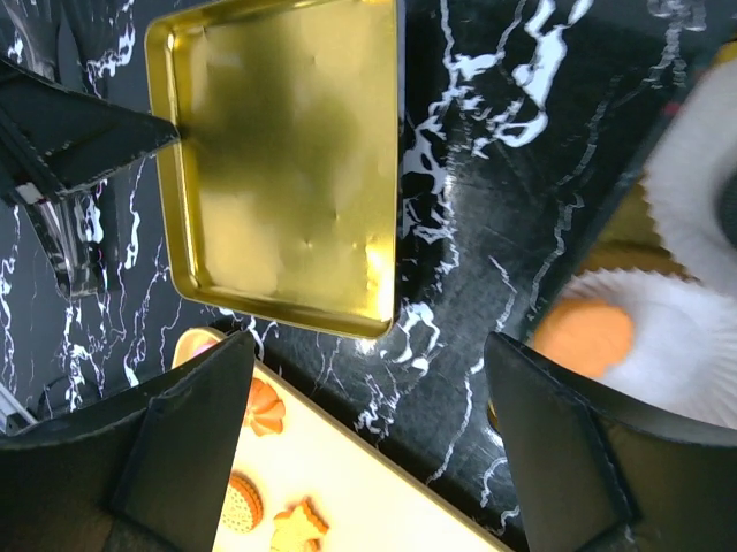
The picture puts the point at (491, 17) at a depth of 20 cm.
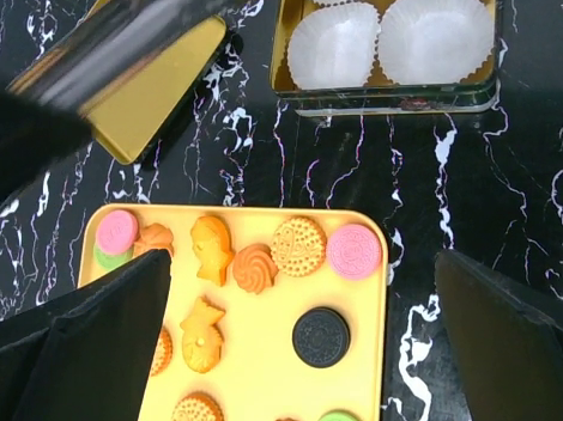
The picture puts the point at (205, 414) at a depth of 40 cm.
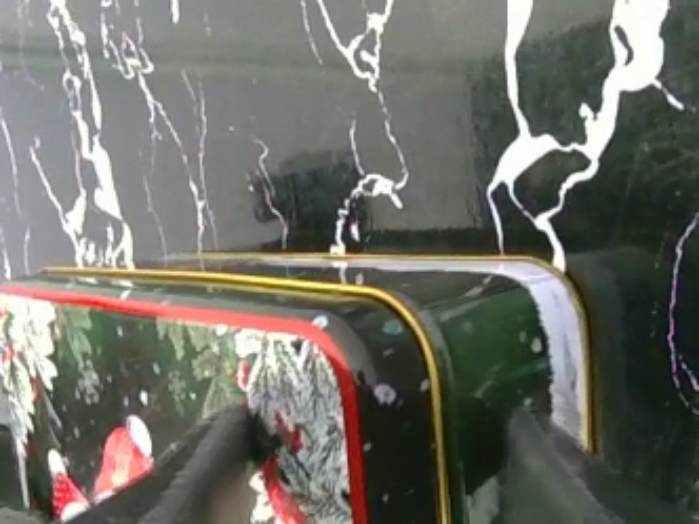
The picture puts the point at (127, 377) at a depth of 18 cm.
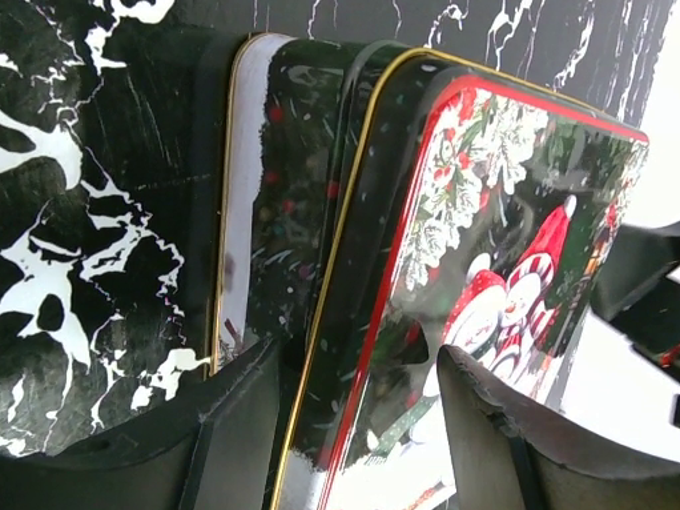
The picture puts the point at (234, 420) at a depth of 10 cm.
